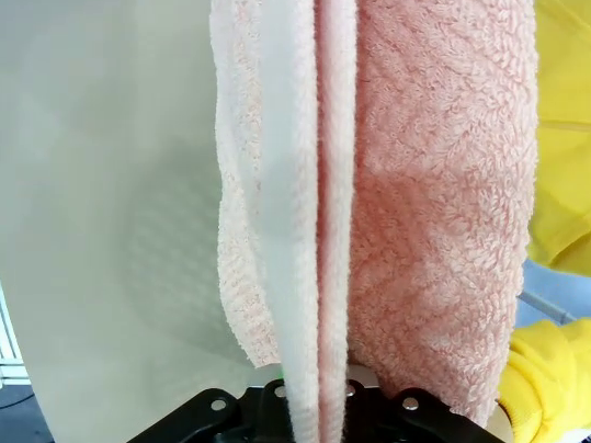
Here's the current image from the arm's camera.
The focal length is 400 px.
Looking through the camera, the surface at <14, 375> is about 23 inches away.
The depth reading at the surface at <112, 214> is 18 inches.
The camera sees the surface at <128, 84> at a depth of 16 inches.
